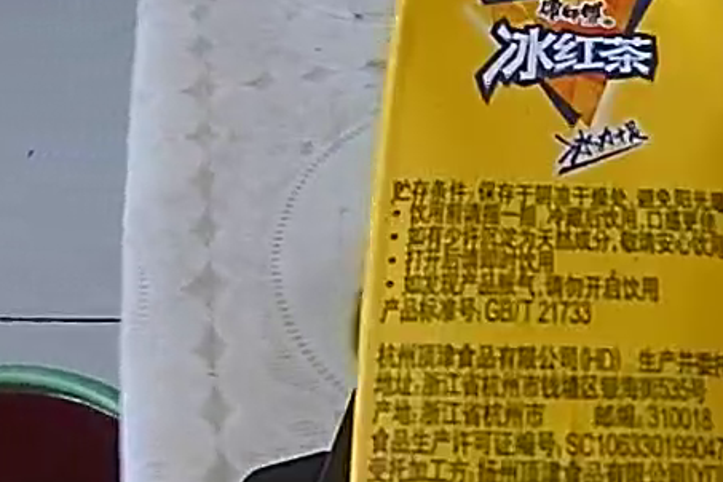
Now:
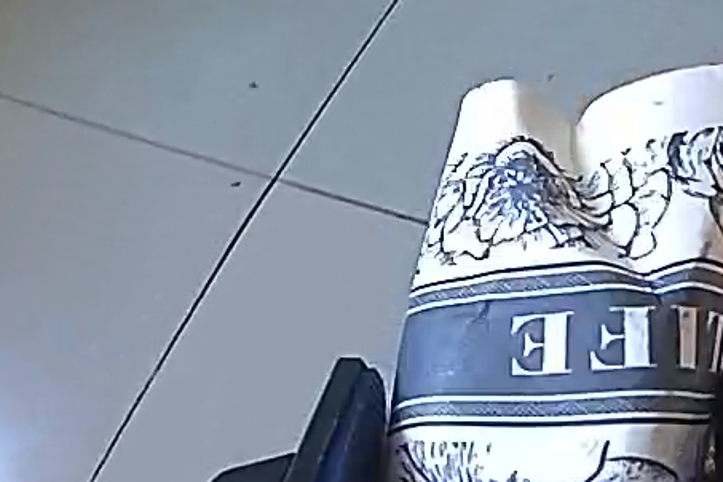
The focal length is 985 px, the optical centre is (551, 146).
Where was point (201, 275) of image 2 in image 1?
out of view
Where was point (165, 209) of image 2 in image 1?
out of view
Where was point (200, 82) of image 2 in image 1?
out of view
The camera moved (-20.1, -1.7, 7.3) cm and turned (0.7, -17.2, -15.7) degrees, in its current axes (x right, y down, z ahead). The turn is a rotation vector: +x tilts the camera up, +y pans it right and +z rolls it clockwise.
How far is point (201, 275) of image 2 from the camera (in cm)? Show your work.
Match in image 1: out of view, so can't triangulate
Depth by eye ≈ 69.5 cm
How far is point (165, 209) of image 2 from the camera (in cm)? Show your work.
Match in image 1: out of view, so can't triangulate
Depth by eye ≈ 73.7 cm
